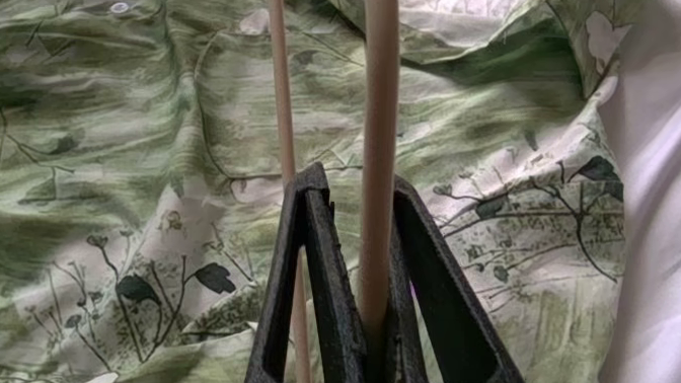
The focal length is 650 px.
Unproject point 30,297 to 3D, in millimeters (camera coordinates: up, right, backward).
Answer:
(-55, -162, -329)

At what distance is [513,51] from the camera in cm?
38.8

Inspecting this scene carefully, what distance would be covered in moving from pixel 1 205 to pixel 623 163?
0.354 metres

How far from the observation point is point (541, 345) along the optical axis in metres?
0.320

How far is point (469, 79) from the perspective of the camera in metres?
0.398

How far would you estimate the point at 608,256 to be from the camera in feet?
1.118

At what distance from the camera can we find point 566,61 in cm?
39.7

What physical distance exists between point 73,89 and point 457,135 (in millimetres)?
235

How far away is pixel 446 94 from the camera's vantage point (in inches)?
15.61

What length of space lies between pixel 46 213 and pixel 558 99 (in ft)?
0.986

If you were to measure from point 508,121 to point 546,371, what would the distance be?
0.140 m

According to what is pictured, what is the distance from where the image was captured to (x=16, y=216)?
341mm

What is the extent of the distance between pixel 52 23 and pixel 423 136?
9.50 inches

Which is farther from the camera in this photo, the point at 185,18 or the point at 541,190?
the point at 185,18

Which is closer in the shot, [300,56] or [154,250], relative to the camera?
[154,250]

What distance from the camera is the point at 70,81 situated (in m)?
0.397

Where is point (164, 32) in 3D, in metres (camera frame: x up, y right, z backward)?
(0.102, -0.114, -0.418)

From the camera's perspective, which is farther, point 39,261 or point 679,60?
point 679,60

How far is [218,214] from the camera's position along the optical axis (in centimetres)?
36.5

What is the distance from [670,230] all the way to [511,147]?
9.7cm

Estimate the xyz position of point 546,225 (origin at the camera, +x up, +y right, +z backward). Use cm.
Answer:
(-1.8, 10.5, -34.1)
